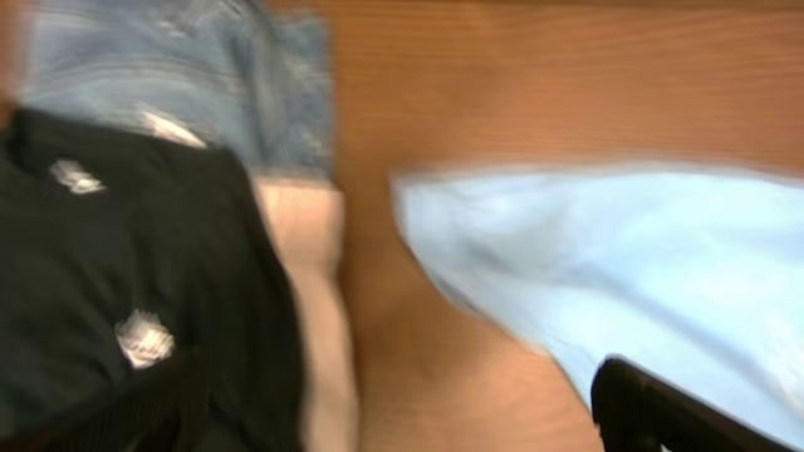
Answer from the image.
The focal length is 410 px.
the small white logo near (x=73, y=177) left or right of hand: Left.
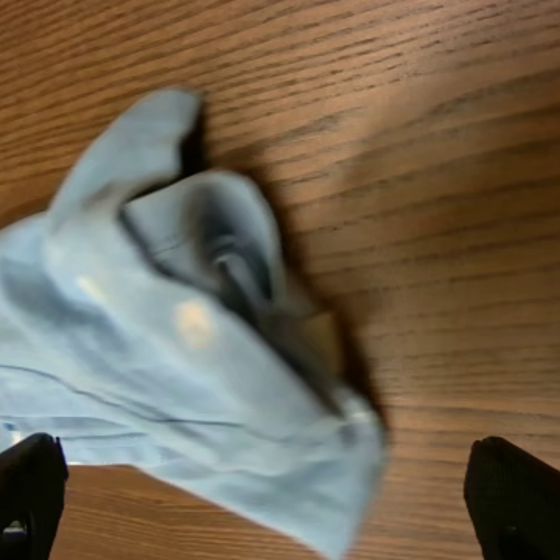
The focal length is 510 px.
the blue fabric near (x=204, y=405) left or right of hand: Left.
